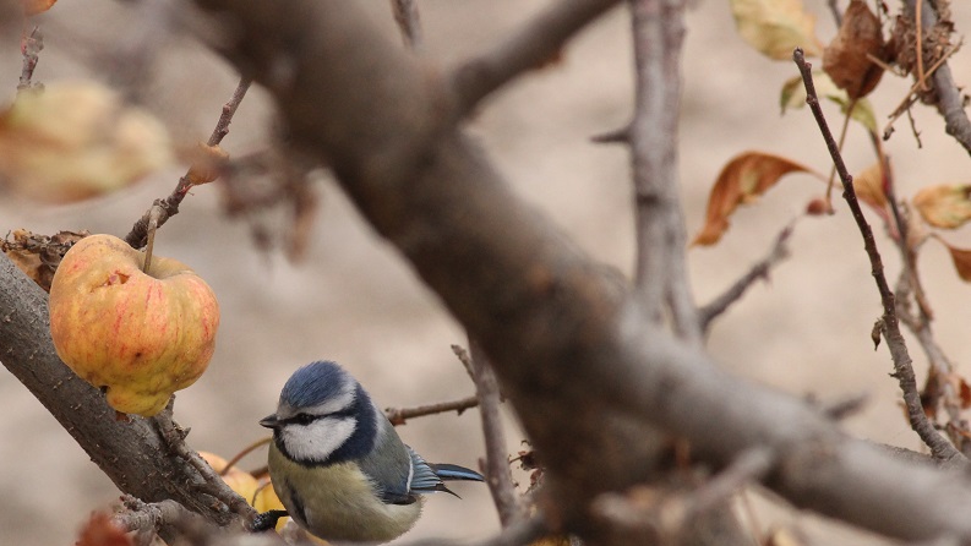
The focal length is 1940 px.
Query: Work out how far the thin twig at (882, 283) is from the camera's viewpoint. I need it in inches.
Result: 33.8 inches
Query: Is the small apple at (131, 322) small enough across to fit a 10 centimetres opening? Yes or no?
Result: yes
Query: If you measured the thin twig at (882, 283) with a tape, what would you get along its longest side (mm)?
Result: 189 millimetres
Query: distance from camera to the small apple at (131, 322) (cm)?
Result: 83.0 centimetres
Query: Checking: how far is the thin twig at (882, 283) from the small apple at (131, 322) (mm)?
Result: 332 millimetres
